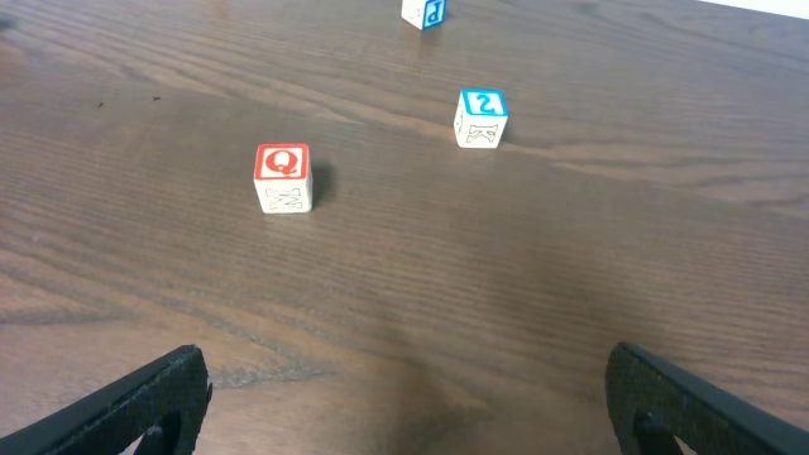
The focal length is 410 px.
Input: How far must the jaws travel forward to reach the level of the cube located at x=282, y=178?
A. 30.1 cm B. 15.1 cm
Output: B
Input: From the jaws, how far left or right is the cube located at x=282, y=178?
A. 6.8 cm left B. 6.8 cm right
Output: A
